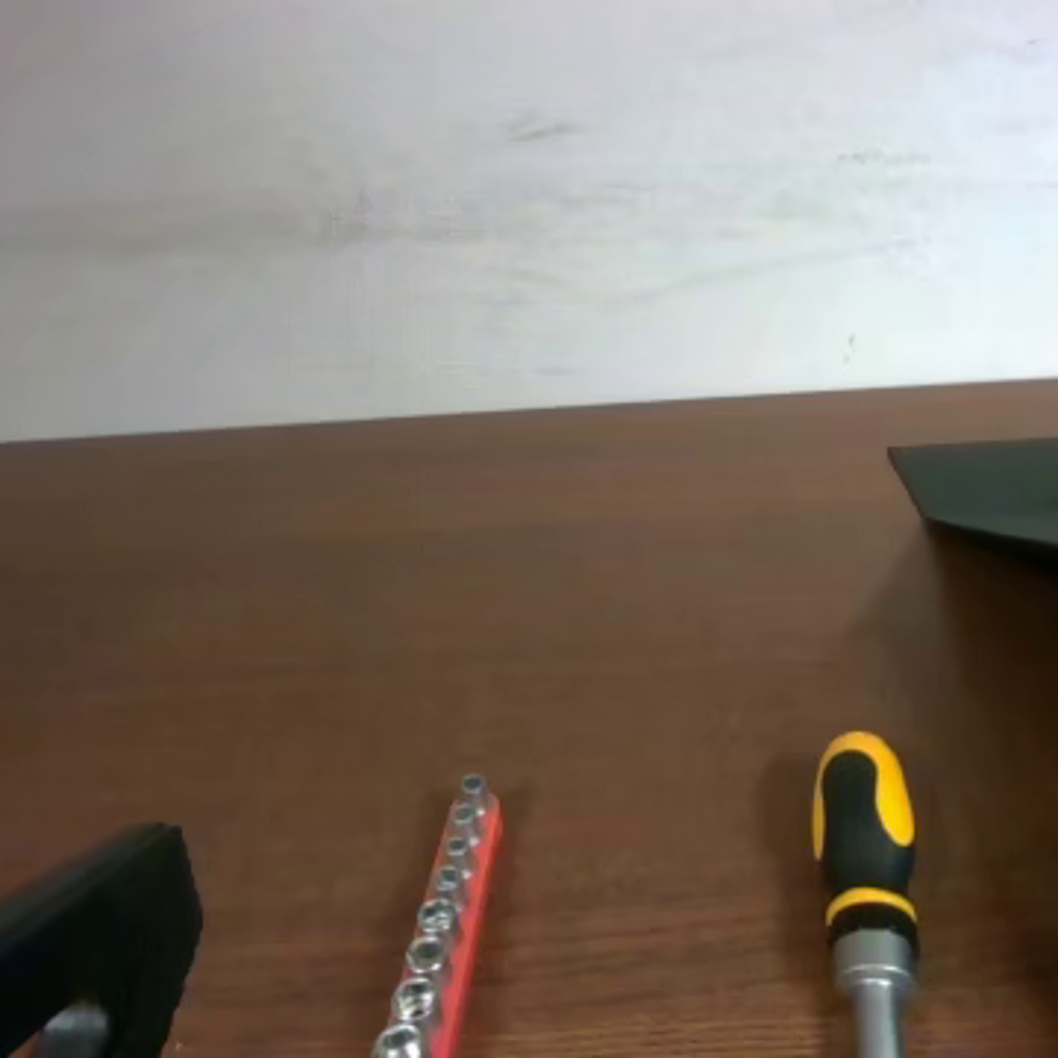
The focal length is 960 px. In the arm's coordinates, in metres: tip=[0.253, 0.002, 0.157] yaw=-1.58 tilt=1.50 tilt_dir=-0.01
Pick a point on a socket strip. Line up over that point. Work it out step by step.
Socket strip: pixel (436, 968)
Spot straight below the gripper: below the picture
Gap right in the picture ~ -0.064 m
Gap up in the picture ~ 0.094 m
Picture right, in the arm's axes = (cos(yaw), sin(yaw)) = (cos(-1.58), sin(-1.58)) = (-0.009, -1.000)
Picture up, in the arm's axes = (-sin(yaw), cos(yaw)) = (1.000, -0.009)
Move = gap right * picture right + gap up * picture up = -0.064 * (-0.009, -1.000) + 0.094 * (1.000, -0.009) = (0.095, 0.063) m
Target = tip + move = (0.253, 0.002) + (0.095, 0.063) = (0.348, 0.065) m
Length of the move = sqrt(0.095**2 + 0.063**2) = 0.114 m
Already lined up (within 0.02 m)? 0.114 >= 0.02, so no
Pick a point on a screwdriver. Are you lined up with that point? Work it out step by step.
Screwdriver: pixel (862, 794)
Spot straight below the gripper: below the picture
Gap right in the picture ~ 0.058 m
Gap up in the picture ~ 0.144 m
Picture right, in the arm's axes = (cos(yaw), sin(yaw)) = (cos(-1.58), sin(-1.58)) = (-0.009, -1.000)
Picture up, in the arm's axes = (-sin(yaw), cos(yaw)) = (1.000, -0.009)
Move = gap right * picture right + gap up * picture up = 0.058 * (-0.009, -1.000) + 0.144 * (1.000, -0.009) = (0.143, -0.059) m
Target = tip + move = (0.253, 0.002) + (0.143, -0.059) = (0.396, -0.057) m
Length of the move = sqrt(0.143**2 + (-0.059)**2) = 0.155 m
Lined up (within 0.02 m)? 0.155 >= 0.02, so no
